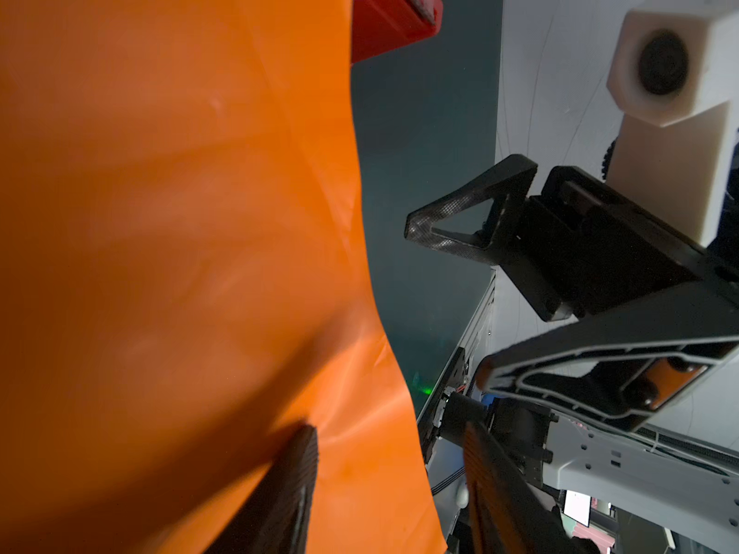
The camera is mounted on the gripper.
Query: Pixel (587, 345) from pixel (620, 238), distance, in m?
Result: 0.054 m
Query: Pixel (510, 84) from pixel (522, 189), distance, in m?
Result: 0.411 m
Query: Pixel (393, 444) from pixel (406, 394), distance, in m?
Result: 0.023 m
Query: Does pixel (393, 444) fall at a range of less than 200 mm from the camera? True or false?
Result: True
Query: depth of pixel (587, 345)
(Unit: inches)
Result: 3.9 in
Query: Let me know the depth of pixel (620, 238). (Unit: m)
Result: 0.122 m
